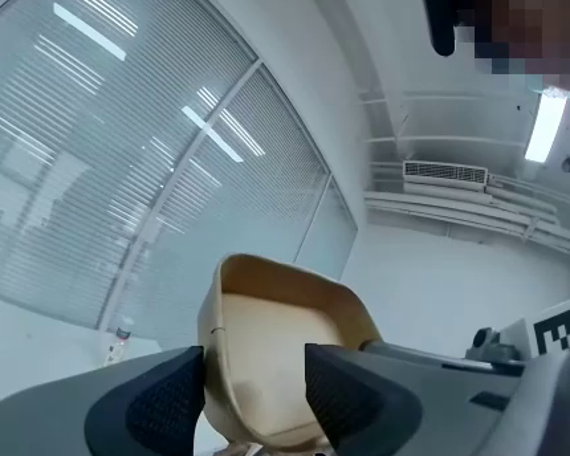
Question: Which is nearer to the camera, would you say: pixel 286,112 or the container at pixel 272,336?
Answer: The container at pixel 272,336

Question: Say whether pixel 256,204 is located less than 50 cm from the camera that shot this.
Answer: No

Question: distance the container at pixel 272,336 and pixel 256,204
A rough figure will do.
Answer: 106 cm

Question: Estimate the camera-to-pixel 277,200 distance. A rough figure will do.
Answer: 130 cm

